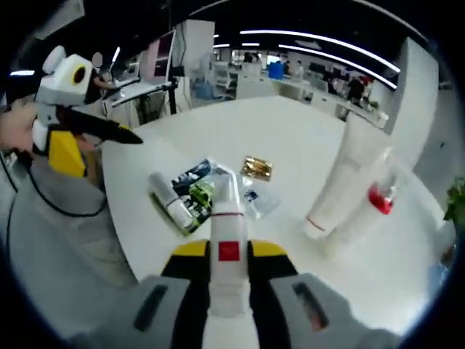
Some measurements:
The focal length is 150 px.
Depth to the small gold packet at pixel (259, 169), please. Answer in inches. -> Approx. 13.1 inches
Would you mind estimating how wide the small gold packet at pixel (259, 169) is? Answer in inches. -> Approx. 2.6 inches
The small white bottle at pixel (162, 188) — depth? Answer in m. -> Approx. 0.231 metres
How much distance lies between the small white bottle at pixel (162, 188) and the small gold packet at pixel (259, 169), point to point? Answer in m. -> Approx. 0.205 metres
